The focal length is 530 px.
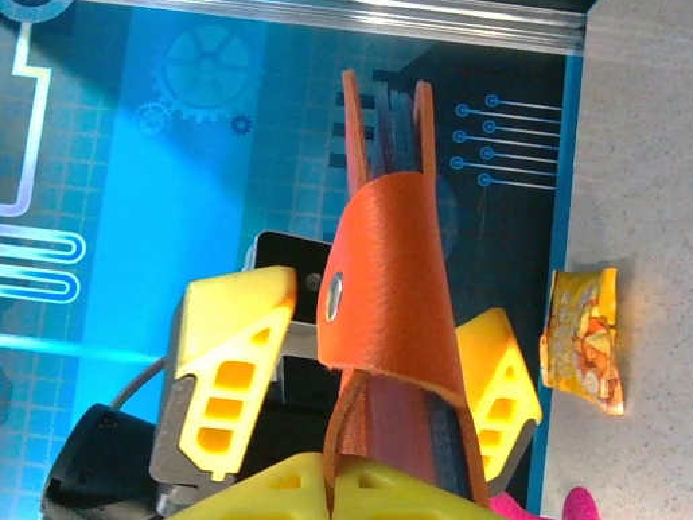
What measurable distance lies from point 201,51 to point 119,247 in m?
0.292

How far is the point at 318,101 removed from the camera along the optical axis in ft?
2.392

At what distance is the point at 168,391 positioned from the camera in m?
0.142

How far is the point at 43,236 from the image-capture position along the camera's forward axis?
696 millimetres

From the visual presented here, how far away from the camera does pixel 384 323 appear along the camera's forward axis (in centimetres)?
8.3

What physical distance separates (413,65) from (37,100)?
522 millimetres

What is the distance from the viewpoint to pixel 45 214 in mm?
700

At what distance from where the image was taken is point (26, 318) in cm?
68.3

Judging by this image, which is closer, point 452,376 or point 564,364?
point 452,376

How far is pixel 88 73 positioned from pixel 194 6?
17.4 centimetres

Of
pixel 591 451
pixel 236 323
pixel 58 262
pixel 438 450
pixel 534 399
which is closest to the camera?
pixel 438 450

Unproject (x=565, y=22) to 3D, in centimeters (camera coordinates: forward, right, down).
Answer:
(72.3, 29.0, -31.4)

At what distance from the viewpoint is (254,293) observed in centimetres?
14.1

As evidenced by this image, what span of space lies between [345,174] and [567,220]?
0.291 metres

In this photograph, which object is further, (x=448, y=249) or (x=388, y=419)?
(x=448, y=249)

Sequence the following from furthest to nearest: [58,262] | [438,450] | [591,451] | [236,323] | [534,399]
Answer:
[58,262] → [591,451] → [534,399] → [236,323] → [438,450]

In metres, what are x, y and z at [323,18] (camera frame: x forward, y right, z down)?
(0.730, -0.032, -0.328)

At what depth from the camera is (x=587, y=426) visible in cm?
53.1

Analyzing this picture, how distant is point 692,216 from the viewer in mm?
424

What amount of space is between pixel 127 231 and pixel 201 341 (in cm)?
62.1

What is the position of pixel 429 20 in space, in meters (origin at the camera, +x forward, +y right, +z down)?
(0.727, 0.111, -0.320)

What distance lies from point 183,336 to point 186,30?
2.316 ft
